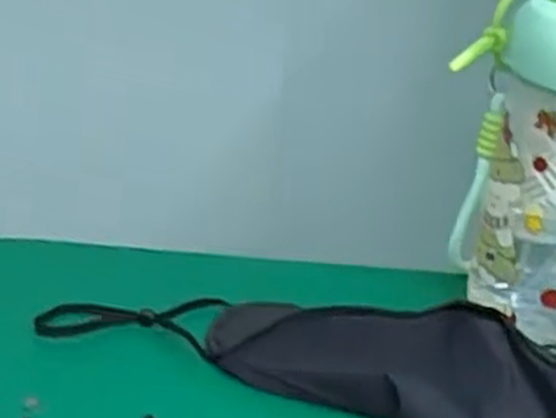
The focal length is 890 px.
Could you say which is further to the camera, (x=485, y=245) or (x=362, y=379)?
(x=485, y=245)

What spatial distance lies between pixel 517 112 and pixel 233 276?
0.164 metres

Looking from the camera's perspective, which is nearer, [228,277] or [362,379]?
[362,379]

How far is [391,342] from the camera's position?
1.271ft

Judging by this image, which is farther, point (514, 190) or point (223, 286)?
point (223, 286)

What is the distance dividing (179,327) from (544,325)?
0.187 m

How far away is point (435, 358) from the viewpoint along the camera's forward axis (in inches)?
15.10

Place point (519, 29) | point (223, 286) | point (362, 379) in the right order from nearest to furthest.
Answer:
point (362, 379) < point (519, 29) < point (223, 286)

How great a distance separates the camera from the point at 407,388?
0.371 meters

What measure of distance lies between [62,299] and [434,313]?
6.89 inches

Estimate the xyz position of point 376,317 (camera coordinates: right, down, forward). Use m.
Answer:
(0.044, 0.048, 0.392)

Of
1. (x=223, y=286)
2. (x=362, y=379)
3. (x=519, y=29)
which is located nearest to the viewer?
(x=362, y=379)

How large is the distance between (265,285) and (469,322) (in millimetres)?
112

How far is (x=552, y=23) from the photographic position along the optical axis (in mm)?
391

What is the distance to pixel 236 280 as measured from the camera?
0.457 meters

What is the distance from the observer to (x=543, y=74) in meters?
0.387

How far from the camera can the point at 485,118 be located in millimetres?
453

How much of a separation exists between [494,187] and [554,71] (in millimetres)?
63

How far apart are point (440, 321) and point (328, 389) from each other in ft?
0.195

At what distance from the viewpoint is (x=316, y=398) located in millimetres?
376

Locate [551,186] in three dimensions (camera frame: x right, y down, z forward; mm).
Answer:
(132, -11, 425)

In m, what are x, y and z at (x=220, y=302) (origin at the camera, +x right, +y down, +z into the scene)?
(-0.028, 0.046, 0.440)

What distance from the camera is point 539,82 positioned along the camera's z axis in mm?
390
